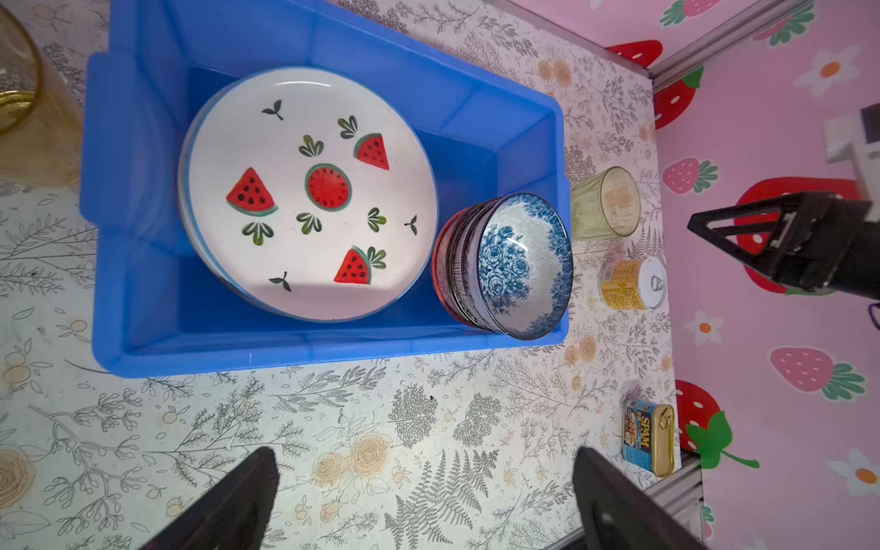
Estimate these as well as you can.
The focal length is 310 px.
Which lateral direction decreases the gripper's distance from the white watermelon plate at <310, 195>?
left
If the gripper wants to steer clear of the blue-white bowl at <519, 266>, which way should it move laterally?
left
